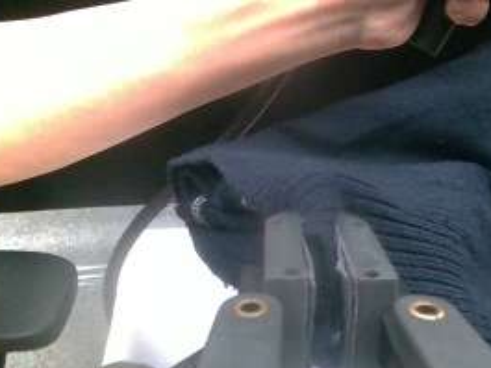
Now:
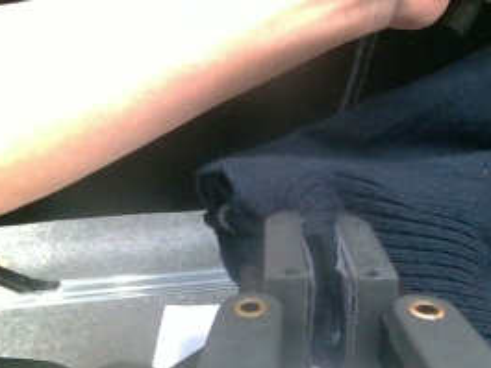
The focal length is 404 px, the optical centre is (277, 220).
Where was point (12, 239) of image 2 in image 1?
out of view
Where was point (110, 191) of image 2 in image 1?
[56, 185]
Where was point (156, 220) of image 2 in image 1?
[101, 216]
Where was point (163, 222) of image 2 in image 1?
[108, 218]
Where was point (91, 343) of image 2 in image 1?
hidden
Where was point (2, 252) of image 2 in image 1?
out of view
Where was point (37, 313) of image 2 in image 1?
out of view
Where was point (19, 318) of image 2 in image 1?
out of view
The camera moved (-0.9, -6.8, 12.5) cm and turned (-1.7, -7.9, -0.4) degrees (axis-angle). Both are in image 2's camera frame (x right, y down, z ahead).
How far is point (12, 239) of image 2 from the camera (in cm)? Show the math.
Match in image 1: out of view, so can't triangulate
Estimated depth ≈ 141.5 cm
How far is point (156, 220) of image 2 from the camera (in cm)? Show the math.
Match in image 1: (101, 216)
Lens distortion: small
Without the rotation = (101, 216) rotated by (1.7, 7.9, 0.4) degrees = (164, 203)
Parallax in y = 203 − 220 = -17 px
Pixels from centre = 203 − 220 = -17 px
Depth = (focal length × move down − pixels from centre × move ahead) ÷ parallax = (404 × (-6.8) − (-17) × 12.5) ÷ (-17) = (-2747.2 − (-212.5)) ÷ (-17) = -2534.7 ÷ (-17) = 149.1 cm
